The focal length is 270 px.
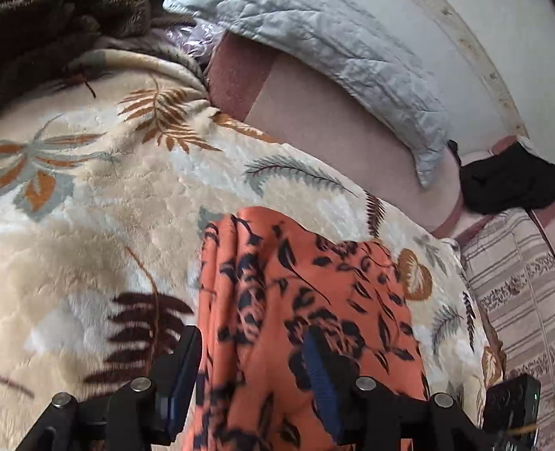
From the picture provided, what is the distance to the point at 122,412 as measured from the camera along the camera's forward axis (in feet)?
0.17

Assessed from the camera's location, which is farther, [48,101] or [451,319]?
[451,319]

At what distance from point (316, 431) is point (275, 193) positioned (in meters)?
0.28

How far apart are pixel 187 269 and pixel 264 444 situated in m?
0.15

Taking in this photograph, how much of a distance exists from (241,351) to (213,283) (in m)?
0.05

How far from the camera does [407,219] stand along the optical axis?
2.119ft

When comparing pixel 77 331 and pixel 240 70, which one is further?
pixel 240 70

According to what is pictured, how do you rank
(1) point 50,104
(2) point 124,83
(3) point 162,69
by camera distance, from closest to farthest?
(1) point 50,104
(2) point 124,83
(3) point 162,69

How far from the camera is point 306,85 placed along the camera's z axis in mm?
455

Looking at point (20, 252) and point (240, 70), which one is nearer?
point (20, 252)

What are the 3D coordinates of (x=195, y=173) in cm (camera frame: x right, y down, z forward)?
(-9.0, -5.9, 29.0)

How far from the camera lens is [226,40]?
430mm

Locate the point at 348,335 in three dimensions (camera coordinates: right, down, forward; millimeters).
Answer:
(58, 85, 199)

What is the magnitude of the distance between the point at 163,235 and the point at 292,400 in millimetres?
163

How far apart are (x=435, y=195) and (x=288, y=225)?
0.60 metres

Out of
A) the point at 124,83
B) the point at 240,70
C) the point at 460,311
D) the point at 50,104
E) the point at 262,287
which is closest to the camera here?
the point at 262,287

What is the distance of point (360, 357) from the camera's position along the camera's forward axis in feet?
0.63

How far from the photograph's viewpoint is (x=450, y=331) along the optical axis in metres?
0.44

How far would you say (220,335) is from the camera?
0.15m

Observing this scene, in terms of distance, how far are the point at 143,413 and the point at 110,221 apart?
0.17 metres

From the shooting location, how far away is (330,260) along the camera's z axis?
248 mm

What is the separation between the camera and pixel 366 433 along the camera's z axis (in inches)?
2.06

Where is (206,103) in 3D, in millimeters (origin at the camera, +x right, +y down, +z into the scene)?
(-114, -210, 423)
